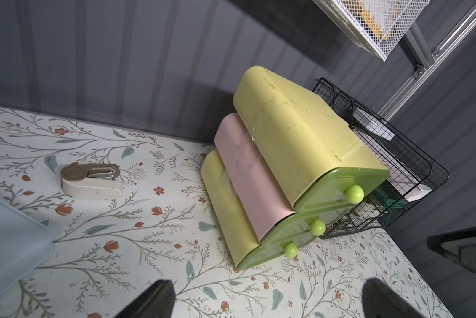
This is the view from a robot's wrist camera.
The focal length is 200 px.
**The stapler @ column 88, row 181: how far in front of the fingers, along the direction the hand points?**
About 17.4 cm along the axis.

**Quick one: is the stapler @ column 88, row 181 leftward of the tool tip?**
Yes.

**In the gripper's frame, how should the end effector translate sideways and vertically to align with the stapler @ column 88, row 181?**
It's 23.8 cm left and 4.0 cm down.

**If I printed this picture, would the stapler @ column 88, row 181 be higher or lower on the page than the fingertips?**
The stapler @ column 88, row 181 is higher in the picture.

